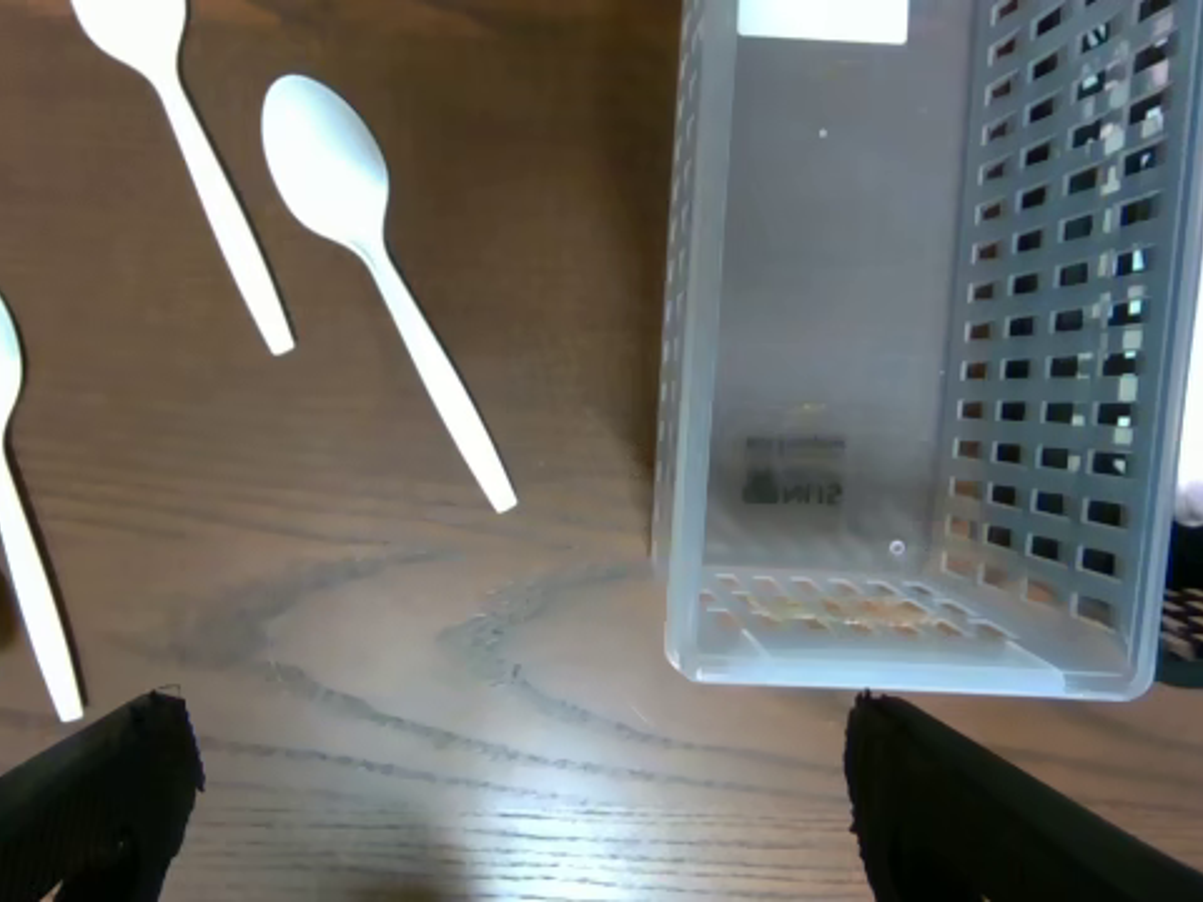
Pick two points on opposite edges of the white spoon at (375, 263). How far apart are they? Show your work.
Physical size ≈ 16.8 cm
Opposite edges: (283, 78), (499, 510)
Size in pixels = sqrt((499 - 283)^2 + (510 - 78)^2) = 483 px
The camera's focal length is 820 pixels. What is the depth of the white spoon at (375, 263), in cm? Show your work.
Distance = focal length * physical size / size in pixels = 820 * 16.8 / 483 = 28.5 cm
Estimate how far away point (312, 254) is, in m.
0.284
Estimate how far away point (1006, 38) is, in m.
0.271
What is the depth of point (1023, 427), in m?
0.253
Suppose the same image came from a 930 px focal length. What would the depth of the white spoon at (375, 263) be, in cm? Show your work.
Distance = focal length * physical size / size in pixels = 930 * 16.8 / 483 = 32.3 cm
